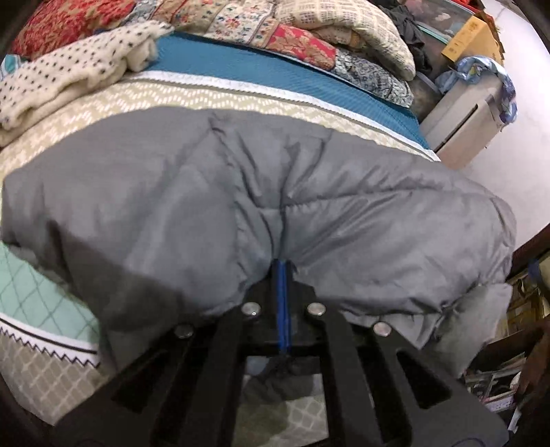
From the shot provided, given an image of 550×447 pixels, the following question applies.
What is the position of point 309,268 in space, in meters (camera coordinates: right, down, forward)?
(0.019, 0.030, 0.122)

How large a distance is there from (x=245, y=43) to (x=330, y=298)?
2.199ft

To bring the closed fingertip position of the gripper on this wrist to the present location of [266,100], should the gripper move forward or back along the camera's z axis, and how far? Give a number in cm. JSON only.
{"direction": "forward", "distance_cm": 21.5}

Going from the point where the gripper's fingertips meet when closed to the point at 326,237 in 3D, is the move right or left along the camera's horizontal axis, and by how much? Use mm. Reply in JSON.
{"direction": "right", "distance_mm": 30}

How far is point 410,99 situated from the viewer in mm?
730

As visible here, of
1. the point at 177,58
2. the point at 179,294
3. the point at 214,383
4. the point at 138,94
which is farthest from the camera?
the point at 177,58

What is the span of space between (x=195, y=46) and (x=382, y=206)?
602 millimetres

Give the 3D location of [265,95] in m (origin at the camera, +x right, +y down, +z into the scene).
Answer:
(-0.023, -0.234, 0.356)

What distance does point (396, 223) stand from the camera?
0.122 m

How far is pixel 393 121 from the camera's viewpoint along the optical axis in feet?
1.951

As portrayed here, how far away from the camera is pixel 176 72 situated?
1.005 ft

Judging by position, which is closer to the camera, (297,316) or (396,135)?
(297,316)

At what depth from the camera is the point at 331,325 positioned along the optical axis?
0.214 ft

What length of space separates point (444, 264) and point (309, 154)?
0.124 m

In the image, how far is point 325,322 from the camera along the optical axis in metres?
0.067

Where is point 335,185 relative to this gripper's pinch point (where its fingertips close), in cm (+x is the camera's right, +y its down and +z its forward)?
(3.8, -5.6, 0.2)

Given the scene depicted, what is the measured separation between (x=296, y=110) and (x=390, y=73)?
71.9 centimetres

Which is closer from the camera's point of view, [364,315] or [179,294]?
[179,294]

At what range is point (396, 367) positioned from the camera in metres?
0.044

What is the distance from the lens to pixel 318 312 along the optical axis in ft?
0.239

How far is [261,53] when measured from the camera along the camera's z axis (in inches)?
19.53

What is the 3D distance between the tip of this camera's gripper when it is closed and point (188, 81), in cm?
36.7

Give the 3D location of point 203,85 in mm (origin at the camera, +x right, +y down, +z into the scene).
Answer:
(-132, -237, 310)

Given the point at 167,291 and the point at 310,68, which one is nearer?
the point at 167,291

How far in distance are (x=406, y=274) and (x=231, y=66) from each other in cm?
50.6

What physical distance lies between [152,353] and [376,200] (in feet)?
0.478

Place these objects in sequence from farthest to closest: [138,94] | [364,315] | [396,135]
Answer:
[396,135], [138,94], [364,315]
